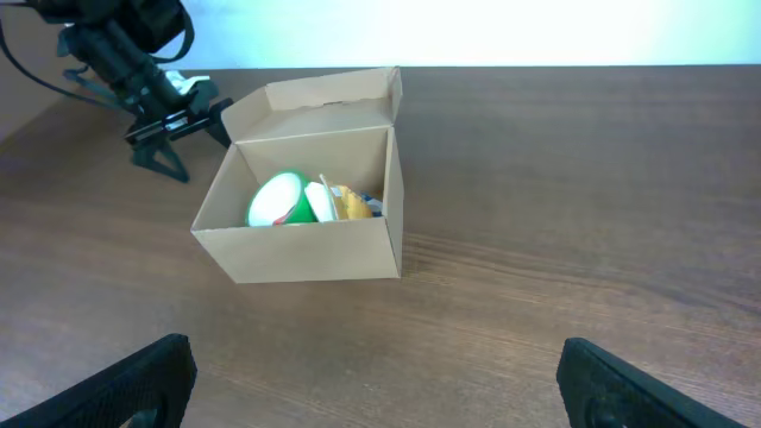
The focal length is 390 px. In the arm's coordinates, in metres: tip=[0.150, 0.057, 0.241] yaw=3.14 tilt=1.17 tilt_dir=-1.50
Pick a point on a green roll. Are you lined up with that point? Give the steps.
Green roll: at (278, 207)
Where the gripper would land if lowered vertically: below the picture
Error right in the picture ≈ -0.144 m
Error up in the picture ≈ 0.245 m
Picture right, in the arm's axes = (cos(yaw), sin(yaw)) = (cos(3.14), sin(3.14)) = (-1.000, 0.002)
Picture up, in the arm's axes = (-sin(yaw), cos(yaw)) = (-0.002, -1.000)
Move = error right × picture right + error up × picture up = -0.144 × (-1.000, 0.002) + 0.245 × (-0.002, -1.000) = (0.144, -0.245) m
Goal = tip + move = (0.150, 0.057) + (0.144, -0.245) = (0.294, -0.188) m
Distance to move = √(0.144² + (-0.245)²) = 0.284 m
Lined up (within 0.02 m)? 0.284 ≥ 0.02, so no
